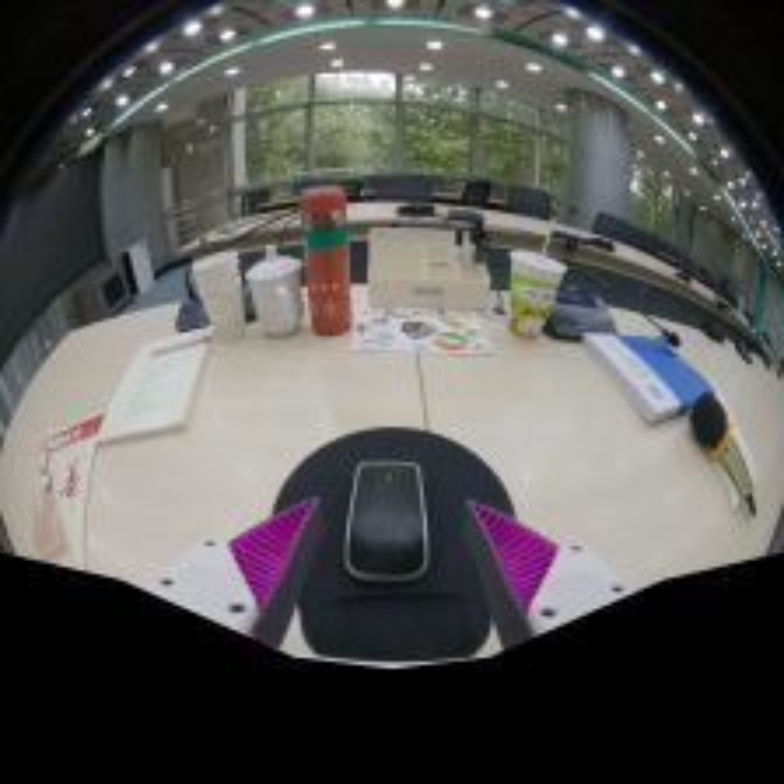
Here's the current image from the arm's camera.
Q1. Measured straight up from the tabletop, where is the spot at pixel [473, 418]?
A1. 0 millimeters

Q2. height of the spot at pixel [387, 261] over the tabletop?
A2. 72 millimeters

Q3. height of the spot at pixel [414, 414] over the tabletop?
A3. 0 millimeters

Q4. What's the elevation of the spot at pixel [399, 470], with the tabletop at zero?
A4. 17 millimeters

